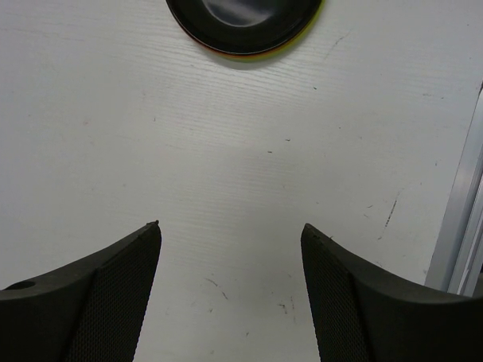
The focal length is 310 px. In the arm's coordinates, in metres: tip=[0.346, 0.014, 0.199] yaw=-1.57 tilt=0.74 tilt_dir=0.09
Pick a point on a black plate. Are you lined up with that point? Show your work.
Black plate: at (231, 27)
Where the gripper would land if it went straight down: (252, 184)
Error right in the image ≈ -0.020 m
Error up in the image ≈ 0.150 m
Image right, in the arm's axes = (cos(yaw), sin(yaw)) = (cos(-1.57), sin(-1.57)) = (0.001, -1.000)
Image up, in the arm's axes = (-sin(yaw), cos(yaw)) = (1.000, 0.001)
Move = error right × image right + error up × image up = -0.020 × (0.001, -1.000) + 0.150 × (1.000, 0.001) = (0.150, 0.020) m
Goal = tip + move = (0.346, 0.014) + (0.150, 0.020) = (0.496, 0.034) m
Distance to move = √(0.150² + 0.020²) = 0.151 m
Lined up (within 0.02 m)? 0.151 ≥ 0.02, so no
